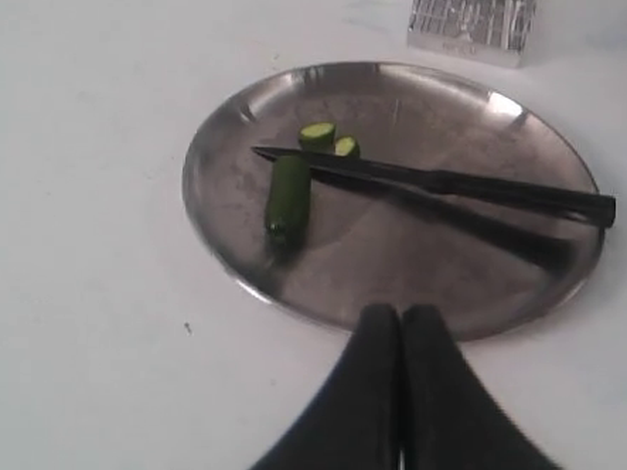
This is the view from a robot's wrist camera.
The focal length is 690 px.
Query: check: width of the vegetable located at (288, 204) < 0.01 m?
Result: no
